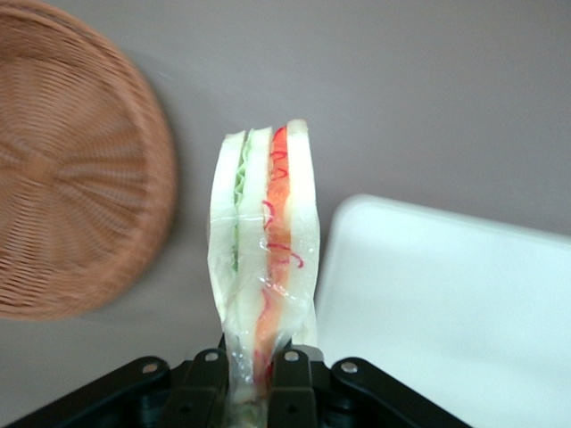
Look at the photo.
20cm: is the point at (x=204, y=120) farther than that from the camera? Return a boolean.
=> True
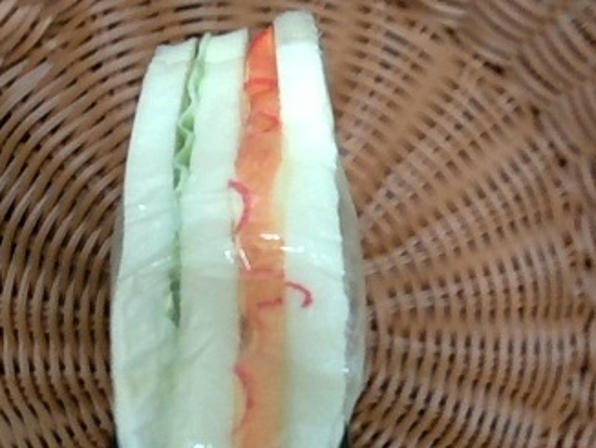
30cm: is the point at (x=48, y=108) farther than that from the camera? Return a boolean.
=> False
